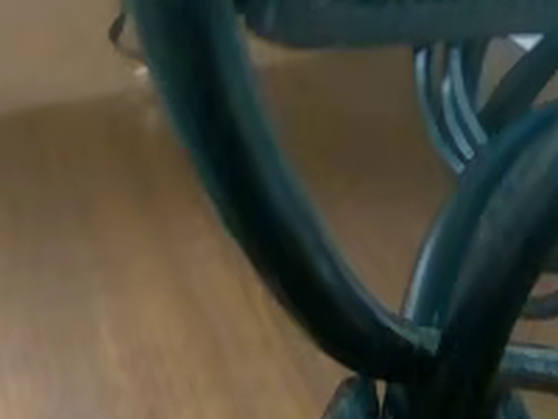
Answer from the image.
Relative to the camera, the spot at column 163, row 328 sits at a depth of 26.4 inches.
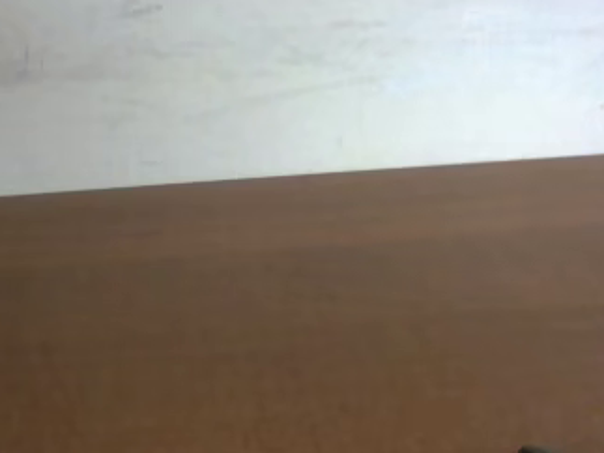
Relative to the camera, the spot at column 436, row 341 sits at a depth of 15.6 inches.
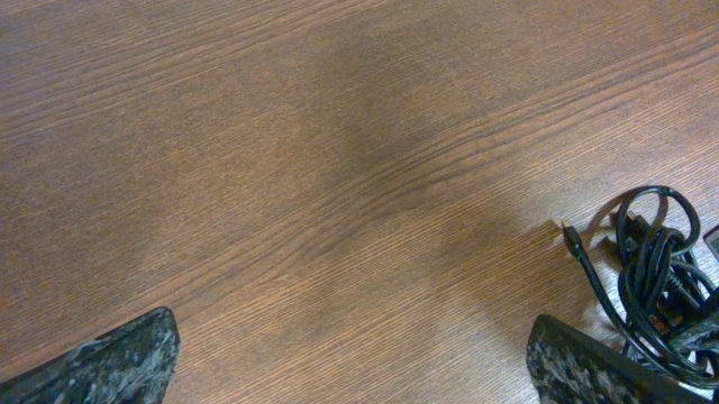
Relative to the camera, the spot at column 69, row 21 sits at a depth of 11.3 inches.
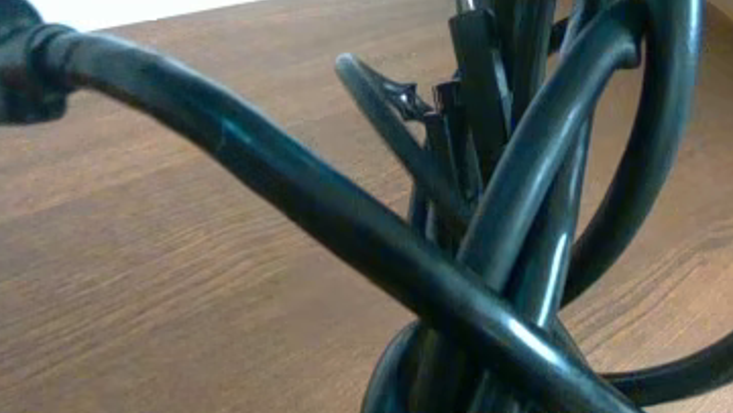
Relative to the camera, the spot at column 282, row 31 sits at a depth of 23.4 inches.
